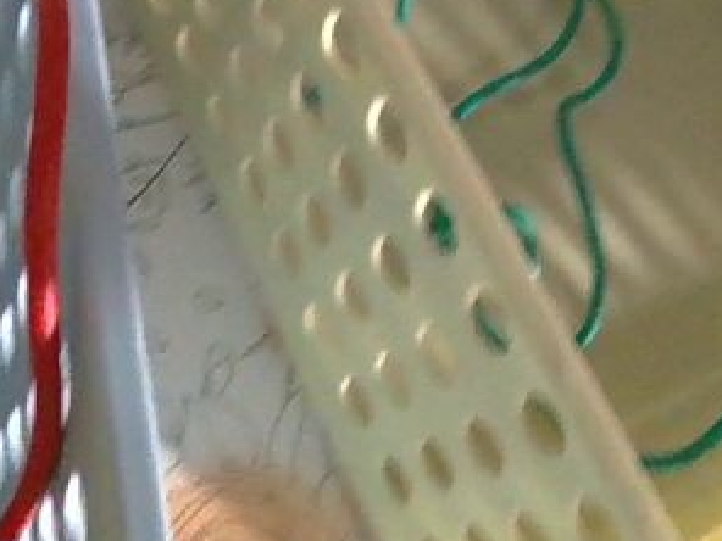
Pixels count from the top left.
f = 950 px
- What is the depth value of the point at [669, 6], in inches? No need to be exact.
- about 11 in
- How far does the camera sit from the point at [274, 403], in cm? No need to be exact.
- about 19 cm
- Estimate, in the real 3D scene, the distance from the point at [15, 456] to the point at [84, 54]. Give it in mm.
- about 64 mm
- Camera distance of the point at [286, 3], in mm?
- about 144 mm
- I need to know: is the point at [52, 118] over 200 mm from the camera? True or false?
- false
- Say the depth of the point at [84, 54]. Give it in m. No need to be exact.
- about 0.10 m
